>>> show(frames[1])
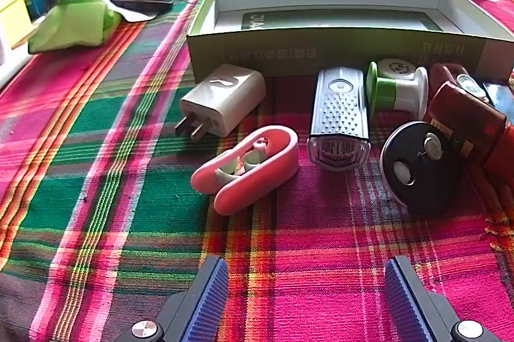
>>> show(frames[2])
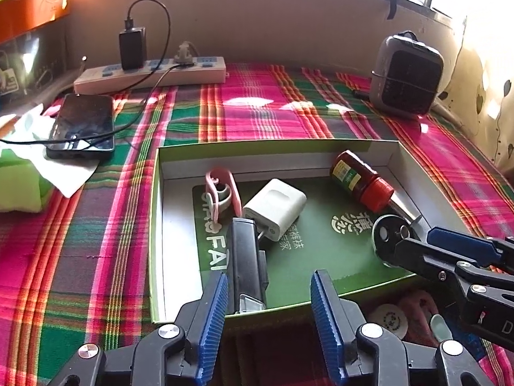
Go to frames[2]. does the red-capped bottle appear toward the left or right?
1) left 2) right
2
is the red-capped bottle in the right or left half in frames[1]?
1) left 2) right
2
